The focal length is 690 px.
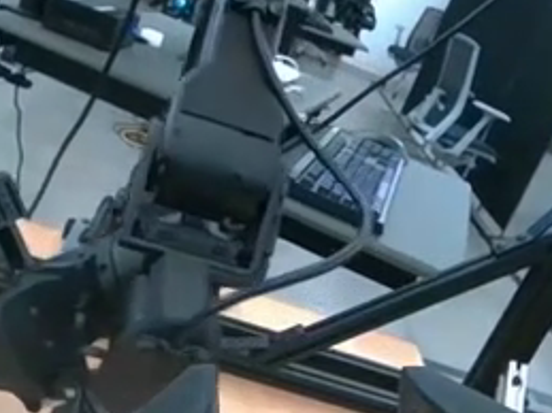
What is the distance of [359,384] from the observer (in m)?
0.700

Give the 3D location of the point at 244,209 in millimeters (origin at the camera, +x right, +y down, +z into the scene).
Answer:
(-18, 2, 372)

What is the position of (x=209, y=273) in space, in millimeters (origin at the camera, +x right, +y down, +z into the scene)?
(-34, 35, 351)

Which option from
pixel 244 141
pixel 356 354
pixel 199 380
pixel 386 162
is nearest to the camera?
pixel 199 380

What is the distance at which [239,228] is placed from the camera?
378 millimetres

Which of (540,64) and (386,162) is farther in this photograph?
(540,64)

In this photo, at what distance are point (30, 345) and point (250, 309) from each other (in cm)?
42.6

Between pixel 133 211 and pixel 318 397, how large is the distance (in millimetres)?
382

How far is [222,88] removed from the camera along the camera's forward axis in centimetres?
38.0

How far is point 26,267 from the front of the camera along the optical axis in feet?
1.335

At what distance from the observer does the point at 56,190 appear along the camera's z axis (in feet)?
9.589

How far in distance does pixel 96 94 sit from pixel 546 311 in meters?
0.692

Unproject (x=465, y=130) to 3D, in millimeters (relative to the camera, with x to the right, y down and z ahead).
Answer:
(1300, -512, 4915)

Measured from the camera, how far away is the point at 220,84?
381mm

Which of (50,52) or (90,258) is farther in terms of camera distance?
(50,52)

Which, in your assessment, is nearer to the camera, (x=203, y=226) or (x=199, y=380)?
(x=199, y=380)

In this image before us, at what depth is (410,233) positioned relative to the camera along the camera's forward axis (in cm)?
101.4

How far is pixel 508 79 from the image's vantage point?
191.55 inches

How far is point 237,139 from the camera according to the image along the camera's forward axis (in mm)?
369

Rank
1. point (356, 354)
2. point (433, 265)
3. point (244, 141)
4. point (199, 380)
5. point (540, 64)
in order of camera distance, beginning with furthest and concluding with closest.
point (540, 64)
point (433, 265)
point (356, 354)
point (244, 141)
point (199, 380)

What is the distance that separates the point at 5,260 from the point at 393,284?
641 mm

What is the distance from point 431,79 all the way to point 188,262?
5.047m

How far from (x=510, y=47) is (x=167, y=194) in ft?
16.321
